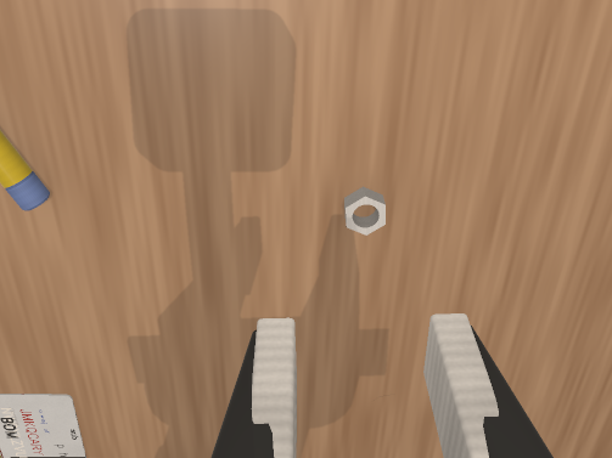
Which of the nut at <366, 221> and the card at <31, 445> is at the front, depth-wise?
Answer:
When the nut at <366, 221> and the card at <31, 445> are compared by distance to the camera, the closer is the nut.
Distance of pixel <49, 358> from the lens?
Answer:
Along the camera's viewing axis, pixel <49, 358> is 28.6 cm out.
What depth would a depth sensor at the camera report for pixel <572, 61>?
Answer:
As far as I can tell, pixel <572, 61> is 21.4 cm from the camera.
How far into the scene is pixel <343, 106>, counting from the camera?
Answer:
The camera depth at pixel <343, 106> is 22.1 cm.
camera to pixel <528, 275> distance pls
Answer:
The distance between the camera and pixel <528, 275> comes out to 26.5 cm.
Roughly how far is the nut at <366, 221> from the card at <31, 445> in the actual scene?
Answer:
As the crow flies, the nut at <366, 221> to the card at <31, 445> is 22.0 cm.
